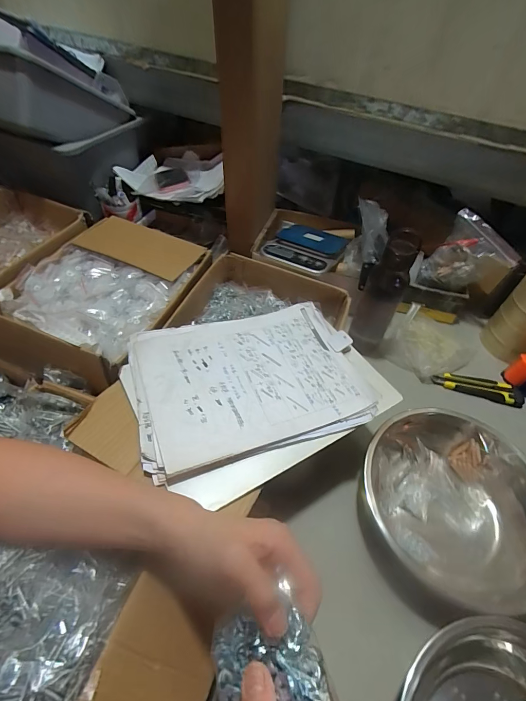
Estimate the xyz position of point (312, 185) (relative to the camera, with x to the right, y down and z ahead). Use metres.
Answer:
(0.122, -0.408, 0.845)

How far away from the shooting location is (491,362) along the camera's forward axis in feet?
2.21

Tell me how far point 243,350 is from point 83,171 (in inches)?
23.31

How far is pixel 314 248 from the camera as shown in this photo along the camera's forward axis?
2.321 ft

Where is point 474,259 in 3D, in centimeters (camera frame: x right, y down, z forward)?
(39.8, -17.0, 64.1)

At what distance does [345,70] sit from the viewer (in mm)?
590

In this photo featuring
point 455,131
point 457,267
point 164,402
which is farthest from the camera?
point 457,267

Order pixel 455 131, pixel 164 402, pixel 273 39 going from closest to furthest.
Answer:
pixel 164 402, pixel 273 39, pixel 455 131

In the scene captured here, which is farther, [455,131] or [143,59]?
[143,59]

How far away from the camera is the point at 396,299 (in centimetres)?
59.4

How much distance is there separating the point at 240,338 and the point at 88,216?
0.47 m

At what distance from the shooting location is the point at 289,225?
2.652 ft

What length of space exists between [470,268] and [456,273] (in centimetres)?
2.4

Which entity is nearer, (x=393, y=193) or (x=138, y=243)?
(x=138, y=243)

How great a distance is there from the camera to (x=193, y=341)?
497mm

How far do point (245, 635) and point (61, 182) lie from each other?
93.3 cm

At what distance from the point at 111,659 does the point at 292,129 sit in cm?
79.3

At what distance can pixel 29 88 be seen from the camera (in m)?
0.60

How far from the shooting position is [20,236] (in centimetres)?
77.2

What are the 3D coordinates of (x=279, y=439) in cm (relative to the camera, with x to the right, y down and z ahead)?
(1.9, 10.5, 40.4)

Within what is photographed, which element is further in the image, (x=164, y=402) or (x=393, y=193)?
(x=393, y=193)

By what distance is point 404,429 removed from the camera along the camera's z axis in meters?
0.56

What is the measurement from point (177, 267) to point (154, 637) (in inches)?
21.00
